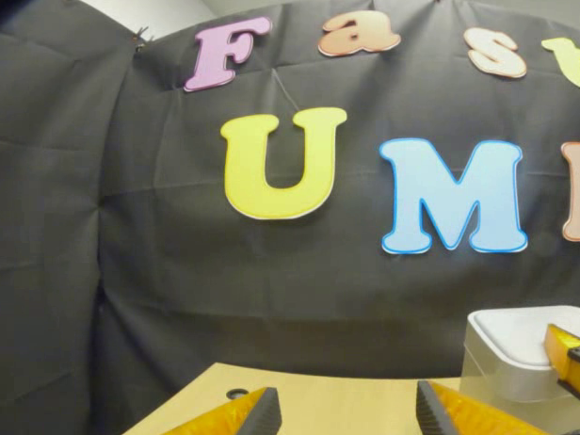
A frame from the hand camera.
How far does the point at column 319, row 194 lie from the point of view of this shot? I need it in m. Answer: 0.764 metres
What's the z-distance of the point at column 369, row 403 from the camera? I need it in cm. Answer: 55.6 centimetres
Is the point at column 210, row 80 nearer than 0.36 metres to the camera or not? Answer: nope
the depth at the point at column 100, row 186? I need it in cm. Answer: 96.3 centimetres
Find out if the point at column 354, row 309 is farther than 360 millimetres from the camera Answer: yep
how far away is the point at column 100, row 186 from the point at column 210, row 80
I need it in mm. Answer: 570 millimetres
